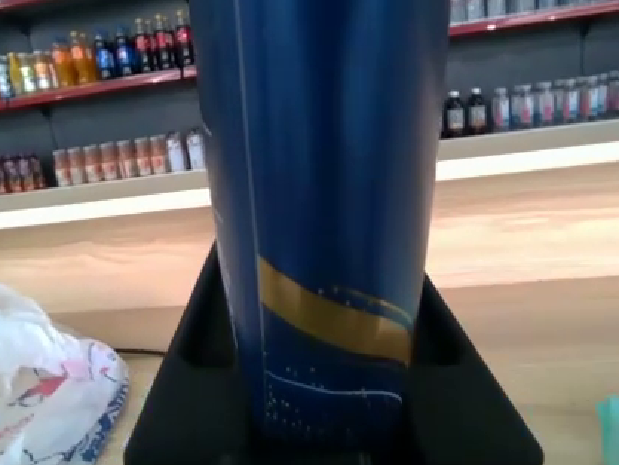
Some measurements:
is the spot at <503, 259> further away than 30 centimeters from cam yes
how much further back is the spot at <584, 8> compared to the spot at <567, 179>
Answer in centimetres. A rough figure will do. 126 centimeters
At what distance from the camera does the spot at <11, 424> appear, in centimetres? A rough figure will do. 39 centimeters
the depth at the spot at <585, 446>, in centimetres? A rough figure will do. 32 centimeters
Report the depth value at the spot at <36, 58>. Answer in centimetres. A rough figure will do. 186 centimeters
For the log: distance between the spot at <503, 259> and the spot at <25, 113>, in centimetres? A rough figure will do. 223 centimeters
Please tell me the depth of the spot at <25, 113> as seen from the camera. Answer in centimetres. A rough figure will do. 209 centimeters
